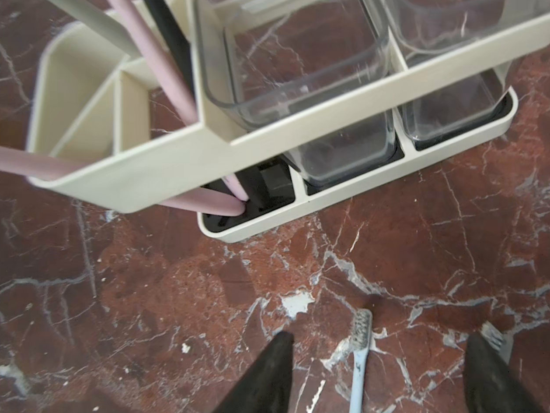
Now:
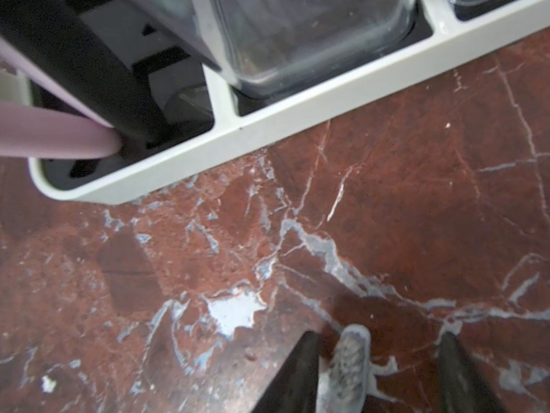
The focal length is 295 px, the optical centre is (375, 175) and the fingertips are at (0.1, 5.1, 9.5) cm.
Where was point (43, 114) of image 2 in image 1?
[208, 191]
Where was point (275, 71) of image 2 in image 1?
[326, 173]
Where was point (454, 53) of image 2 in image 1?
[417, 164]
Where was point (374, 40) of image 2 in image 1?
[376, 159]
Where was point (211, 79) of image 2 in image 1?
[294, 176]
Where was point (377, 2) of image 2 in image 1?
[377, 141]
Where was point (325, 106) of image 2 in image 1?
[351, 190]
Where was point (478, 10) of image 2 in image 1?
[425, 145]
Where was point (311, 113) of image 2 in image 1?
[343, 193]
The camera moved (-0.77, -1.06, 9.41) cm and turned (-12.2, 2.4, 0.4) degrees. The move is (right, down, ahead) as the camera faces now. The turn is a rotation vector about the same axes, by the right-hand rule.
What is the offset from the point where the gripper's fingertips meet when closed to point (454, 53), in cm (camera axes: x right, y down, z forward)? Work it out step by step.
In image 1: (417, 164)
Lens distortion: small
With the camera's turn undone = (417, 164) rotated by (12.2, -2.4, -0.4) degrees = (405, 100)
Disparity in x = 405 − 454 = -49 px
Pixels from centre = 405 − 375 = 30 px
Depth = (focal length × move right − pixels from centre × move ahead) ÷ disparity = (295 × (-0.77) − 30 × 9.41) ÷ (-49) = (-227.15 − 282.3) ÷ (-49) = -509.45 ÷ (-49) = 10.4 cm
Right of the camera ≈ 2.8 cm
Down from the camera ≈ -4.0 cm
From the fingertips = (right, down, depth) − fingertips = (2.8, -4.0, 10.4) − (0.1, 5.1, 9.5) = (2.7, -9.1, 0.9) cm
Between the fingers? no
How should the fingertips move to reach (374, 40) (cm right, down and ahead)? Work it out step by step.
In image 1: (376, 159)
Lens distortion: small, but non-square pixels can throw off triangulation
Estimated depth ≈ 9.7 cm
Right of the camera ≈ 0.0 cm
Down from the camera ≈ -4.1 cm
From the fingertips = (right, down, depth) − fingertips = (0.0, -4.1, 9.7) − (0.1, 5.1, 9.5) = (-0.1, -9.2, 0.2) cm
Between the fingers? no
